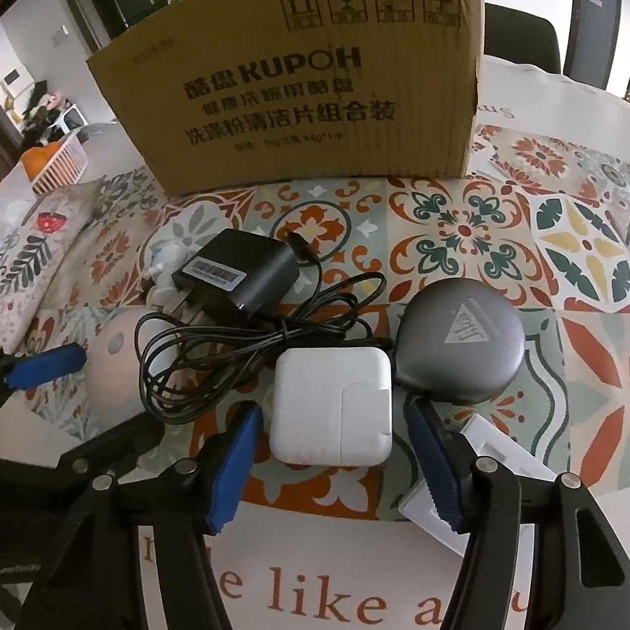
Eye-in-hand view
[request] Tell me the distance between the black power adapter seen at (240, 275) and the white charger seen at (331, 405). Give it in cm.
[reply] around 6.8 cm
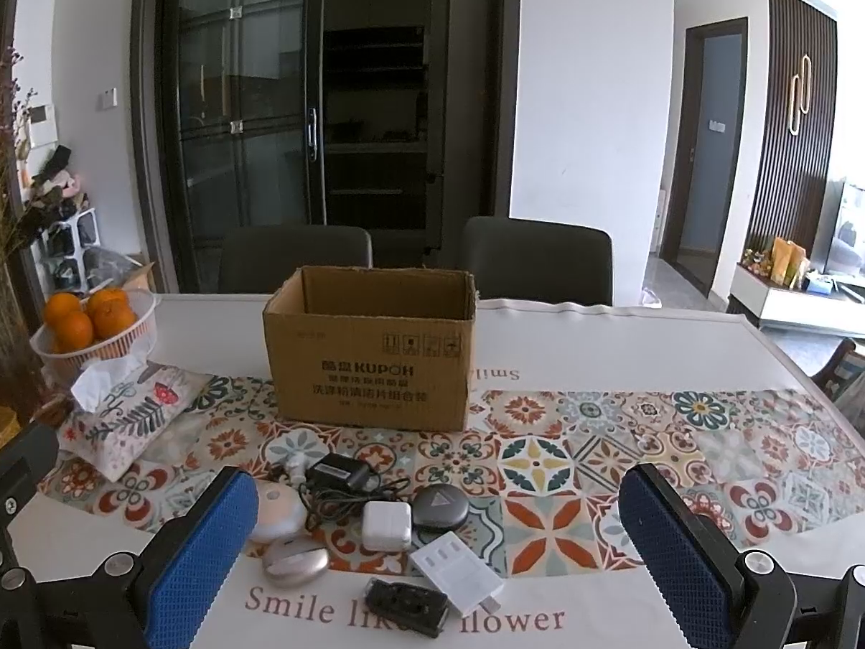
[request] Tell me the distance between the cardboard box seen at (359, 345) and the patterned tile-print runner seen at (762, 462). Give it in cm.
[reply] around 54.5 cm
